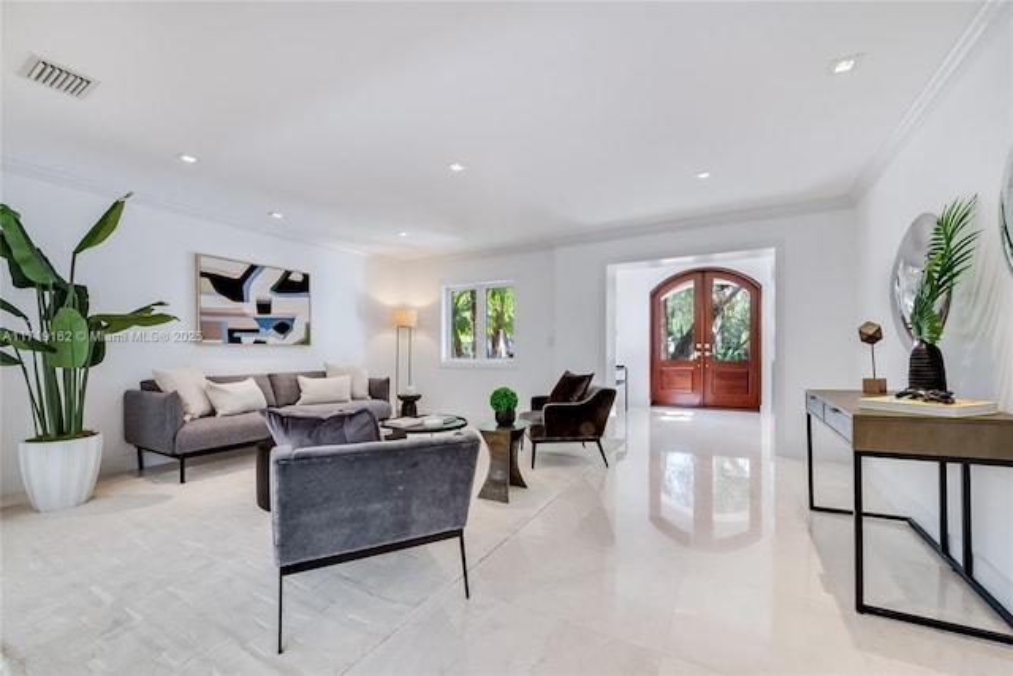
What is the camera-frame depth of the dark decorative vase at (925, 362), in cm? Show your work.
Edges: (924, 340), (924, 390)
Actual span across the line of sight ~ 24.0 cm
Span in the image = 390 - 340 = 50 px
Focal length ~ 440 px
Depth = focal length * actual span / span in the image = 440 * 24.0 / 50 = 211.2 cm
